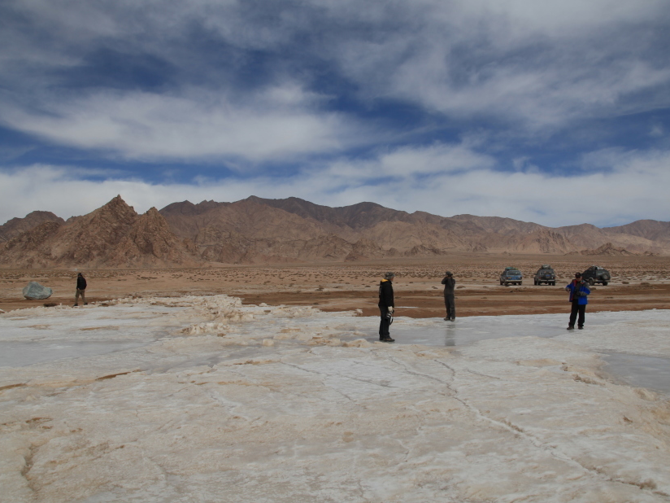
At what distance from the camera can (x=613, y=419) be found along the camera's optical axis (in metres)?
5.07

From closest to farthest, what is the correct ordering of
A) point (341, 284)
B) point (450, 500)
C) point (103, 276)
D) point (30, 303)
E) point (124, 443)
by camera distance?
1. point (450, 500)
2. point (124, 443)
3. point (30, 303)
4. point (341, 284)
5. point (103, 276)

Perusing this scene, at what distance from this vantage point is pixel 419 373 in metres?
7.57

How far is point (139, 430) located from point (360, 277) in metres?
48.3

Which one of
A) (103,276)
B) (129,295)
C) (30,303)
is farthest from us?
(103,276)

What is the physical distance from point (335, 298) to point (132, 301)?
392 inches

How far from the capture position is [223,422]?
526cm

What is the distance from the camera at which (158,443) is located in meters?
4.74

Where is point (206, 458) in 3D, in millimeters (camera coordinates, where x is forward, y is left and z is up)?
(4408, 1126, -1827)

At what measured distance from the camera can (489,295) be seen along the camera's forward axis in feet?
91.7

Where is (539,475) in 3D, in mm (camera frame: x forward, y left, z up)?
(3871, -1613, -1769)

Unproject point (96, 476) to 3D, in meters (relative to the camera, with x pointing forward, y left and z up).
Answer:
(4.08, 1.93, -1.83)

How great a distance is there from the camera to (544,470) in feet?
13.0

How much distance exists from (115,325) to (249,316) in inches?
154

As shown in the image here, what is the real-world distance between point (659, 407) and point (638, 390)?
79 centimetres

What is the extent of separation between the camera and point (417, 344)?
10.5 meters

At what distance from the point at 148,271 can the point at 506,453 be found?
76.9m

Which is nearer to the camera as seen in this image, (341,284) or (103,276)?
(341,284)

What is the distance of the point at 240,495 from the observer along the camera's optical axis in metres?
3.74

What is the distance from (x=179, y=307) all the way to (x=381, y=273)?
48132 millimetres

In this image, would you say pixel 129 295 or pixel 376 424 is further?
pixel 129 295

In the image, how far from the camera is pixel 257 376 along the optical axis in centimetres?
737

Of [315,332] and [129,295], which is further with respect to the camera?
[129,295]
